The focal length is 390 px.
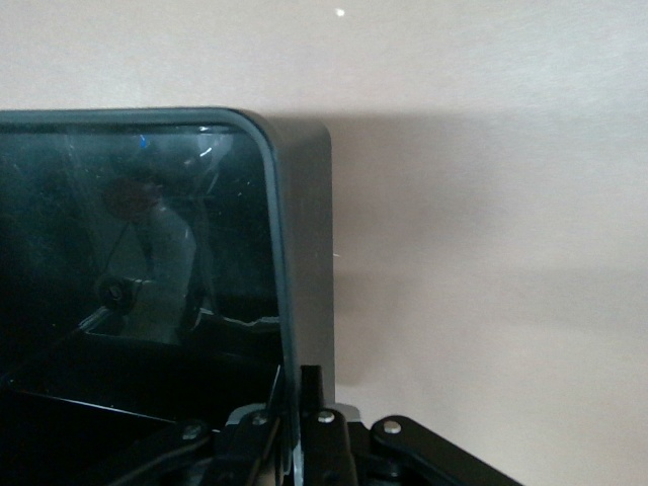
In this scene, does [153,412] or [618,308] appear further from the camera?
[153,412]

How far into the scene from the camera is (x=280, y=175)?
0.11 metres

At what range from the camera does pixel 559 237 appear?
0.702 feet

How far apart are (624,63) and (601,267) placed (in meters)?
0.10

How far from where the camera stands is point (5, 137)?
230 mm

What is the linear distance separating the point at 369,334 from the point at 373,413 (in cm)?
6.4

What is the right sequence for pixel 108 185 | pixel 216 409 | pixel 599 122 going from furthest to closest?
pixel 216 409 > pixel 108 185 > pixel 599 122

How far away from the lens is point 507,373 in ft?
0.81

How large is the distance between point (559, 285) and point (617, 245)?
0.04 metres

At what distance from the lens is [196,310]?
267 mm

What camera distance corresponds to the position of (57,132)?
8.75 inches

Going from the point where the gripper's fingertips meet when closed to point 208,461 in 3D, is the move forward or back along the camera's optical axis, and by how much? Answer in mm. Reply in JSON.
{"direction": "back", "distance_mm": 58}

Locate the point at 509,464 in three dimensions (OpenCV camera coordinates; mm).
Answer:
(127, 153, 269)

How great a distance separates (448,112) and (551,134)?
53 millimetres

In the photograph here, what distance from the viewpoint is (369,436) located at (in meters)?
0.11

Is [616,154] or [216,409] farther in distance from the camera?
[216,409]

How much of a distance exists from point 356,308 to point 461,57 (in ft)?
0.52

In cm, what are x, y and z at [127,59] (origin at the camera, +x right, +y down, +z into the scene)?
(-12.4, -11.5, 24.0)

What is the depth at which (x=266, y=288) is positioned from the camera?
24.5 cm

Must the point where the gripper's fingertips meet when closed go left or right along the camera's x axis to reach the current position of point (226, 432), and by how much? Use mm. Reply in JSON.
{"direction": "left", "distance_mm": 19}

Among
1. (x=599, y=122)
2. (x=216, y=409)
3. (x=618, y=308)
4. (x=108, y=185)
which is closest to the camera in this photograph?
(x=599, y=122)

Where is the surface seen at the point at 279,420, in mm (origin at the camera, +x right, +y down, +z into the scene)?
(-14, 54, 120)

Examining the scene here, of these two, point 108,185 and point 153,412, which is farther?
point 153,412

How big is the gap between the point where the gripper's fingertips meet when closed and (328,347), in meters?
0.05

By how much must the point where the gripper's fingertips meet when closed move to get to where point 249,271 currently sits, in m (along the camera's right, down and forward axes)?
(-0.037, -0.043, 0.081)

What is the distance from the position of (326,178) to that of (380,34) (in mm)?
81

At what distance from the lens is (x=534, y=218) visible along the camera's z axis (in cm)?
21.4
